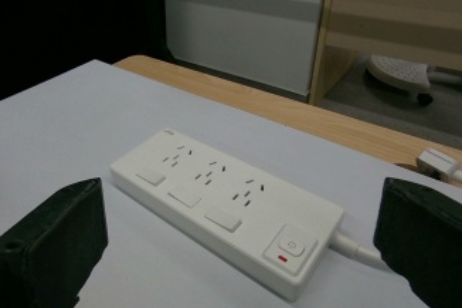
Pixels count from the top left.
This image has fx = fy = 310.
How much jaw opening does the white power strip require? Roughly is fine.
Roughly 3 inches
